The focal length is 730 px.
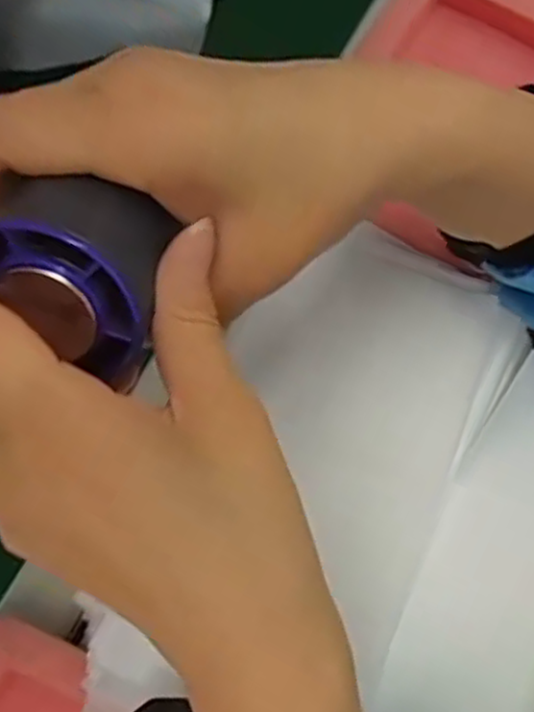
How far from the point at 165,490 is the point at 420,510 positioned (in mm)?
198

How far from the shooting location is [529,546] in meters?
0.328

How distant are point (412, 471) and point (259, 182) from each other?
187mm

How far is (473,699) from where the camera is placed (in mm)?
307

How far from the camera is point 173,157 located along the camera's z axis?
0.662 ft

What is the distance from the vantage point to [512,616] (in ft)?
1.051

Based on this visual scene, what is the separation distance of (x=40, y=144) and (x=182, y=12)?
28.2cm

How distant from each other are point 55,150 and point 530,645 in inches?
10.97

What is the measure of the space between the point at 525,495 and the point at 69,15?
1.206 ft

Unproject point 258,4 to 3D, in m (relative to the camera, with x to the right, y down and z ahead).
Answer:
(-0.005, -0.298, 0.645)

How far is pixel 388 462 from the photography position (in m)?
0.349

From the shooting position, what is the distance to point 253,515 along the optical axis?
0.186m

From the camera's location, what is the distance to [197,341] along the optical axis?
20.3 centimetres

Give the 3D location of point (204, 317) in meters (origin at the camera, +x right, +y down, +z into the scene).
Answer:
(-0.017, -0.010, 0.206)

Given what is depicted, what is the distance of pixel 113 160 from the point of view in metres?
0.201

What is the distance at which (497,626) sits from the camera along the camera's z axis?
1.050ft

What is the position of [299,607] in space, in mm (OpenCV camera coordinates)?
(9, 67, 189)
